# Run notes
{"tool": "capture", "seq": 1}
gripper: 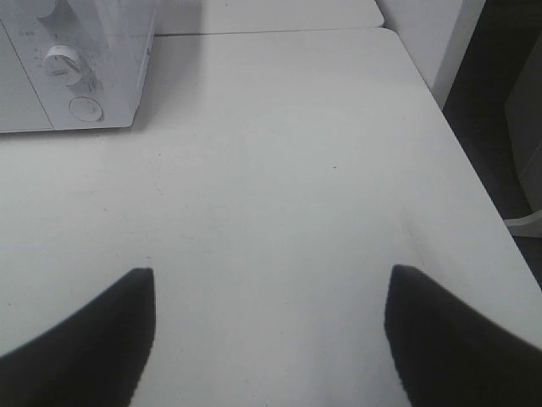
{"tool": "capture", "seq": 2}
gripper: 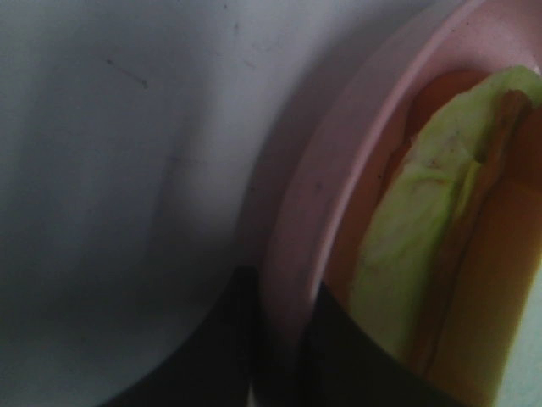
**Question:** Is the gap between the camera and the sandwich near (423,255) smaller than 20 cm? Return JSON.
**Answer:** {"answer": true}

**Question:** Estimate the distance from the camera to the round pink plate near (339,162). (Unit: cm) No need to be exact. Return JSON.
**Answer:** {"answer_cm": 9}

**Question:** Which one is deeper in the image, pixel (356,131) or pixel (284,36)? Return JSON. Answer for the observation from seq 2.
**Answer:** {"answer": "pixel (284,36)"}

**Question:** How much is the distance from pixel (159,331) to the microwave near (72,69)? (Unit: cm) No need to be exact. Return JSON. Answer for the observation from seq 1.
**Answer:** {"answer_cm": 27}

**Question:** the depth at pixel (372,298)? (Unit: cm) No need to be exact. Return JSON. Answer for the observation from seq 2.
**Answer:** {"answer_cm": 12}

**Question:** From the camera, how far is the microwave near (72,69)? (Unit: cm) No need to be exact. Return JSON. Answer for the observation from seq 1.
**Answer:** {"answer_cm": 43}

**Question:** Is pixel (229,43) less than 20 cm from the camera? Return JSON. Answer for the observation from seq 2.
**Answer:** {"answer": true}

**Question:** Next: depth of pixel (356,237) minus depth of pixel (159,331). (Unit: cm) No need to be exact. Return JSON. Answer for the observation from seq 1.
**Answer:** {"answer_cm": 6}

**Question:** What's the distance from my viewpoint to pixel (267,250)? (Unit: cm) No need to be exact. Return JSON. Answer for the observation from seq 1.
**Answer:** {"answer_cm": 42}

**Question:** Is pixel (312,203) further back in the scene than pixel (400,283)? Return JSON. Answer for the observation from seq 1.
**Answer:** {"answer": true}

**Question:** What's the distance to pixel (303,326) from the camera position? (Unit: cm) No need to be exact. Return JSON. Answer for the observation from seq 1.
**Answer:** {"answer_cm": 37}

